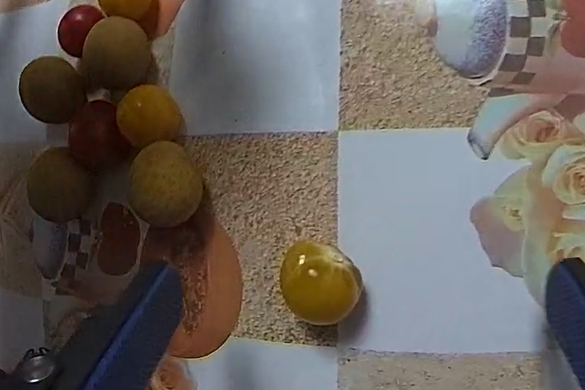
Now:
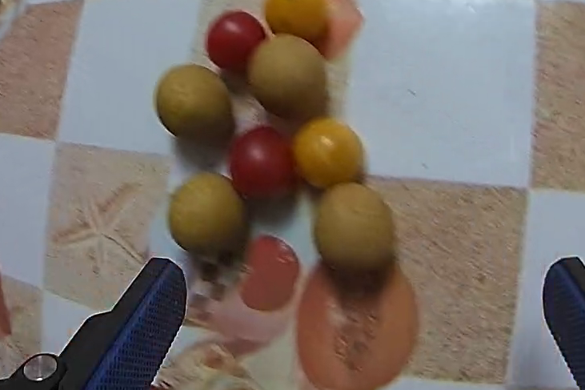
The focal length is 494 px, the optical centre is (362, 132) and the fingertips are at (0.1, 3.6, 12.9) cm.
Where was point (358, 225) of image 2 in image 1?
[162, 180]
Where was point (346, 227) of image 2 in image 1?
[152, 183]
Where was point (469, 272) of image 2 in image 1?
[284, 224]
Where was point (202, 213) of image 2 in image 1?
[47, 182]
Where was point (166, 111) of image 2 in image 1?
[25, 99]
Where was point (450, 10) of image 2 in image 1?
out of view
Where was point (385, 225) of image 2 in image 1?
[190, 180]
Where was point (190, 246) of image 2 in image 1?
[54, 219]
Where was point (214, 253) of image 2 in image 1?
[75, 224]
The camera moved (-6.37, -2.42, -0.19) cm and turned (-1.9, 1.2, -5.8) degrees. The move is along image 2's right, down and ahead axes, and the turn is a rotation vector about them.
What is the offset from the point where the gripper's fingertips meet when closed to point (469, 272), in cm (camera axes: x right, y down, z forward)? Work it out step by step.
In image 1: (284, 224)
Lens distortion: small
Without the rotation = (284, 224) rotated by (1.9, -1.2, 5.8) degrees = (266, 199)
Parallax in x = 266 − 469 = -203 px
Pixels from centre = 266 − 362 = -96 px
Depth = (focal length × move right − pixels from centre × move ahead) ÷ parallax = (494 × (-6.37) − (-96) × (-0.19)) ÷ (-203) = (-3146.78 − 18.24) ÷ (-203) = -3165.02 ÷ (-203) = 15.6 cm
Right of the camera ≈ 3.5 cm
Down from the camera ≈ 4.6 cm
Offset = (right, down, depth) − fingertips = (3.5, 4.6, 15.6) − (0.1, 3.6, 12.9) = (3.4, 1.0, 2.7) cm
Would the fingertips close on that exact spot? no
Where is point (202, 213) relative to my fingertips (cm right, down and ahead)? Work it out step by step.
In image 1: (47, 182)
Lens distortion: too large to triangulate
Estimated depth ≈ 14.5 cm
Right of the camera ≈ -4.9 cm
Down from the camera ≈ 2.5 cm
Offset = (right, down, depth) − fingertips = (-4.9, 2.5, 14.5) − (0.1, 3.6, 12.9) = (-5.0, -1.1, 1.6) cm
Would the fingertips close on that exact spot? no
